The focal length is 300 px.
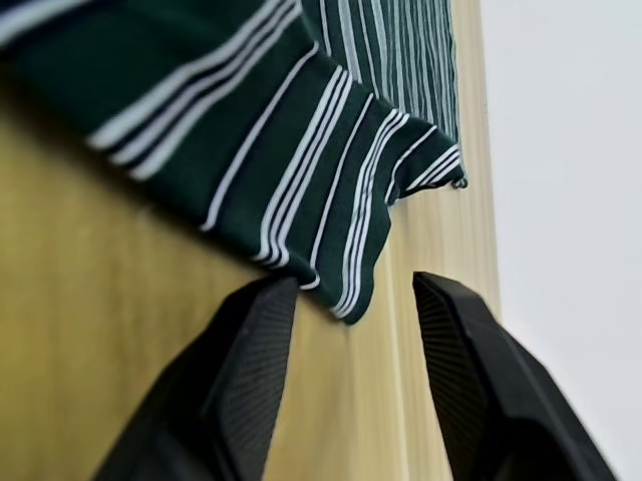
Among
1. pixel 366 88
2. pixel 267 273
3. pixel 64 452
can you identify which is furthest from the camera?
pixel 366 88

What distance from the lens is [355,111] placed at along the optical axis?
143mm

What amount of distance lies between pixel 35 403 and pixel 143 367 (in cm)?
2.0

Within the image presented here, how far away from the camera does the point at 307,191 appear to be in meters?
0.117

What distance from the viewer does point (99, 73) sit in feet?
0.214

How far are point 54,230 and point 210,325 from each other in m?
0.038

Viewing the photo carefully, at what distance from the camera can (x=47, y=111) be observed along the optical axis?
6.3 cm

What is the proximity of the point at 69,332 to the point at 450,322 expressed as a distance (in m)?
0.083

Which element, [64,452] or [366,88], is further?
[366,88]

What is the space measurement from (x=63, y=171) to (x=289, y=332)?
0.223 feet

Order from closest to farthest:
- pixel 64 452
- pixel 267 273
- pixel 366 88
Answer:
pixel 64 452 < pixel 267 273 < pixel 366 88

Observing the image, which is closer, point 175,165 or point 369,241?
point 175,165

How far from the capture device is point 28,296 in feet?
0.199

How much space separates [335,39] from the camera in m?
0.131

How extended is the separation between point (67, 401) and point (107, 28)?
81 mm

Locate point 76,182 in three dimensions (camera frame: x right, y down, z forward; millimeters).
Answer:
(-56, -16, 68)

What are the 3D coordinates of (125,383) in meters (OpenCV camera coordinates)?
(-0.048, 0.031, 0.073)

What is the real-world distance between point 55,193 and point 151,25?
0.148ft

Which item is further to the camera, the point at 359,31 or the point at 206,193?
the point at 359,31

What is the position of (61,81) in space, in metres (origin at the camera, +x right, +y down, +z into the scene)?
(-0.053, -0.035, 0.060)

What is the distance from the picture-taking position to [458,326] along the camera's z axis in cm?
6.4

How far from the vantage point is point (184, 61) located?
0.258 feet

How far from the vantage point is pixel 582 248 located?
0.548m
